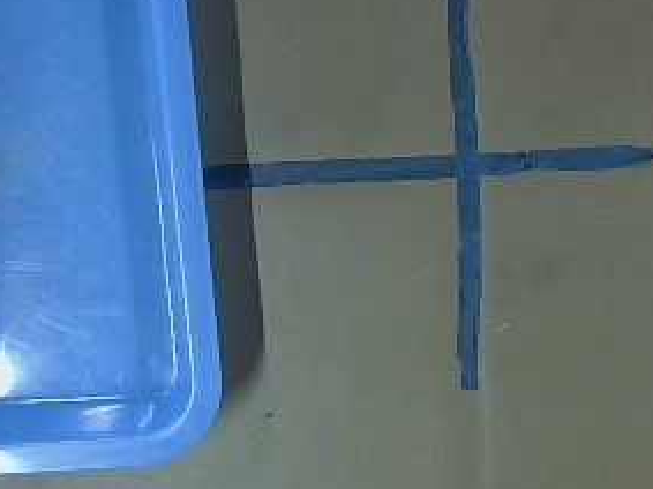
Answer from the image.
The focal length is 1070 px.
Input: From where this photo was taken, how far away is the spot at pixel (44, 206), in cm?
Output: 48.7 centimetres.
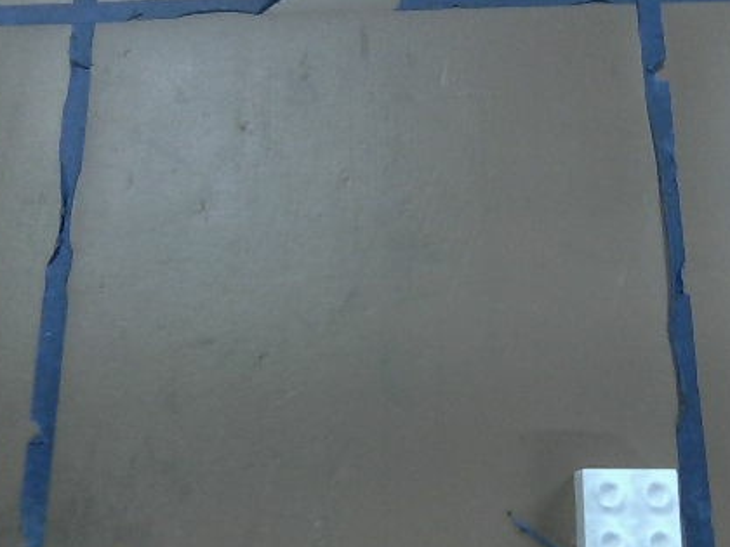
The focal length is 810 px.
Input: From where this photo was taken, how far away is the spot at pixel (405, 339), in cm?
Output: 30.6 centimetres.
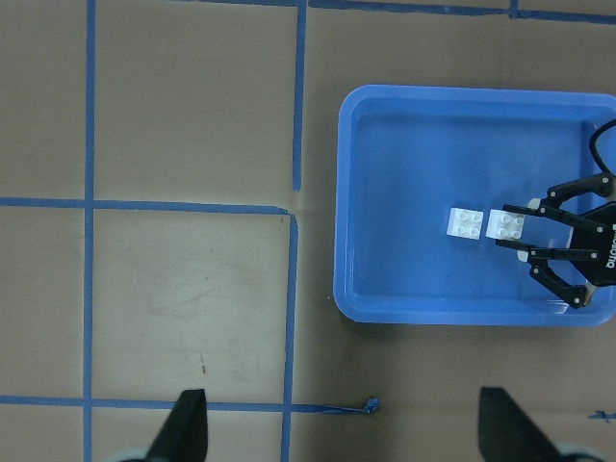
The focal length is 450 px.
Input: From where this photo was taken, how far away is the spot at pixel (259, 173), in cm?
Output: 52.8 centimetres.
